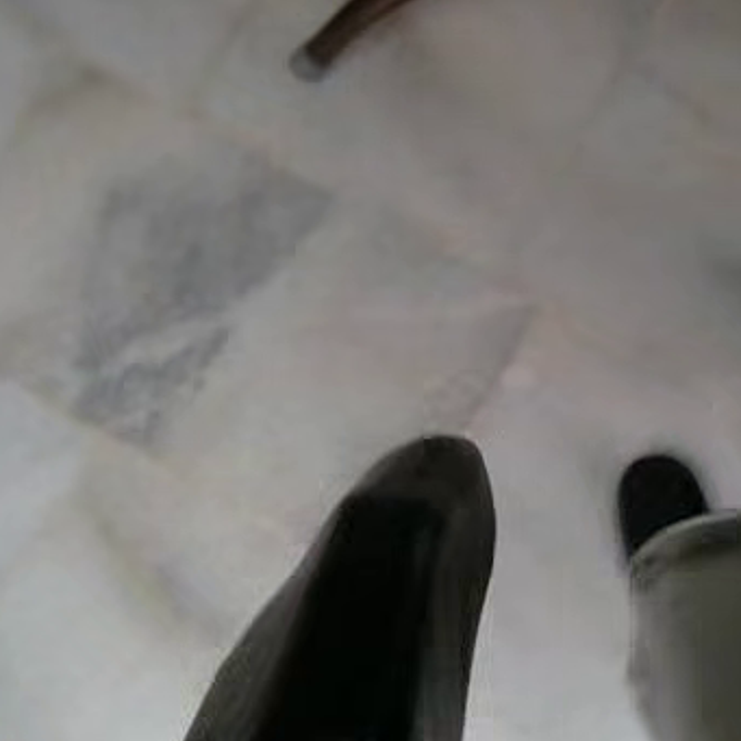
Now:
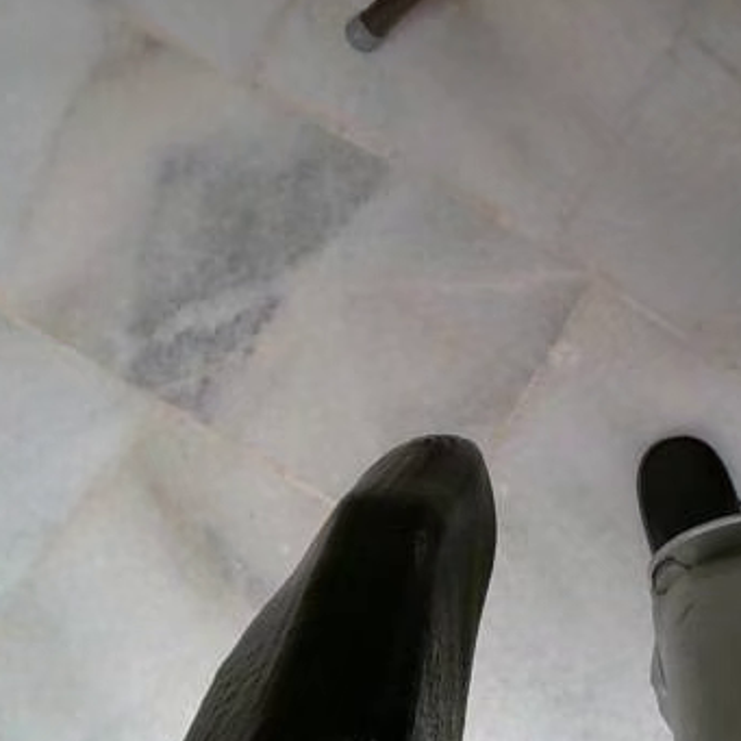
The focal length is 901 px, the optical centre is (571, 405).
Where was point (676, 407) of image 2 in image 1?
[627, 429]
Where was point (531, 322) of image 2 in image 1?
[482, 348]
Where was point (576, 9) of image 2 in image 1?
[520, 37]
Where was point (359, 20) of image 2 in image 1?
[304, 50]
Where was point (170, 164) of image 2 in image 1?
[114, 197]
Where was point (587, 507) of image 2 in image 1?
[544, 531]
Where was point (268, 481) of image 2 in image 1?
[220, 515]
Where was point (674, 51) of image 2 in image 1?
[618, 76]
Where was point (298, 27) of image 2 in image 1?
[242, 58]
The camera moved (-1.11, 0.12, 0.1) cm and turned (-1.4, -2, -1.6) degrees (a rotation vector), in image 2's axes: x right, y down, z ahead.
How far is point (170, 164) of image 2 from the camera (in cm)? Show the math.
Match in image 1: (114, 197)
Lens distortion: small
Corrected for the turn = (114, 197) rotated by (1.4, 2, 1.6) degrees = (156, 165)
Shift in x = 156 - 170 = -14 px
Pixels from centre = 156 - 571 = -415 px
Depth = (focal length * move right - pixels from centre * move ahead) / shift = (901 * (-1.11) - (-415) * 0.1) / (-14) = (-1000.11 - (-41.5)) / (-14) = -958.61 / (-14) = 68.5 cm
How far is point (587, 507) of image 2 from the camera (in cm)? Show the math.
Match in image 1: (544, 531)
Lens distortion: small
Corrected for the turn = (544, 531) rotated by (1.4, 2, 1.6) degrees = (572, 508)
Shift in x = 572 - 587 = -15 px
Pixels from centre = 572 - 571 = 1 px
Depth = (focal length * move right - pixels from centre * move ahead) / shift = (901 * (-1.11) - 1 * 0.1) / (-15) = (-1000.11 - 0.1) / (-15) = -1000.21 / (-15) = 66.7 cm
